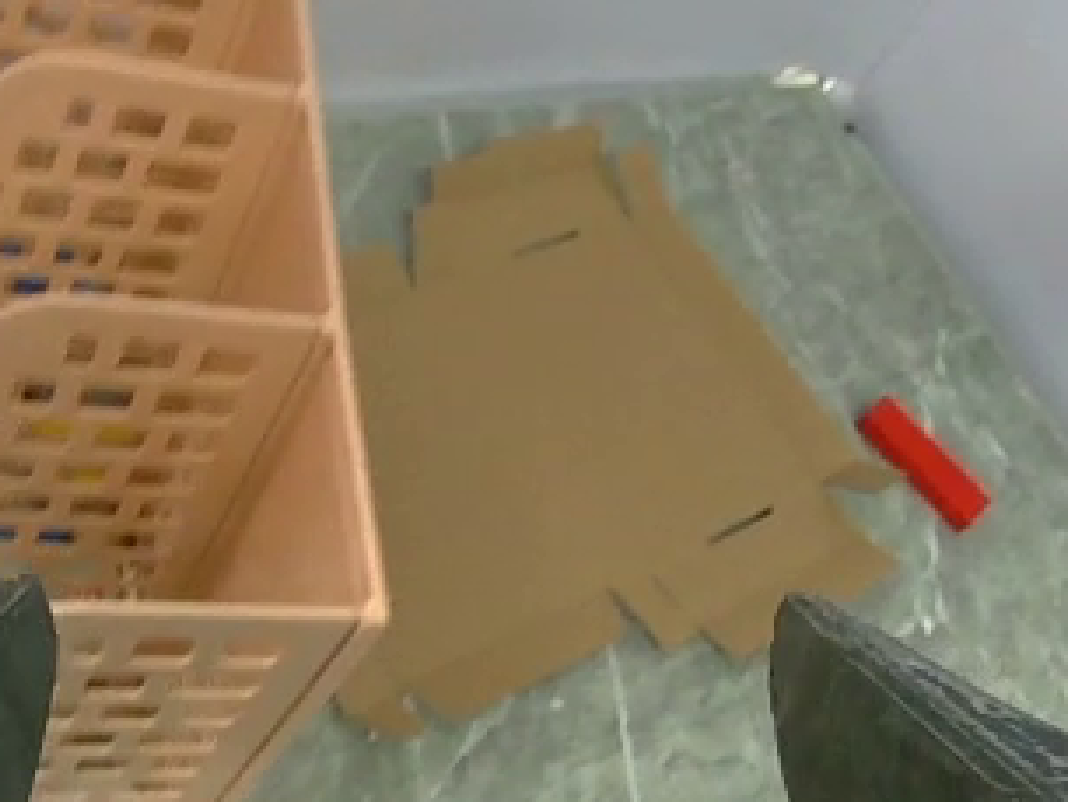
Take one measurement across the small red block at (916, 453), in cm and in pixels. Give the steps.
Physical size ~ 8.8 cm
Edges: (870, 408), (979, 516)
Size in the image = sqrt((979 - 870)**2 + (516 - 408)**2) = 153 px
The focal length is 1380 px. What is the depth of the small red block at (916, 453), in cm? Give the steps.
Depth = focal length * physical size / size in the image = 1380 * 8.8 / 153 = 79.4 cm
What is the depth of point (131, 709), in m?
0.340
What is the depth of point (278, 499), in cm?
37.7
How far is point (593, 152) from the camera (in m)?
0.851
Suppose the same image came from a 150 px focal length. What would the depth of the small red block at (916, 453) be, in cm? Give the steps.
Depth = focal length * physical size / size in the image = 150 * 8.8 / 153 = 8.6 cm
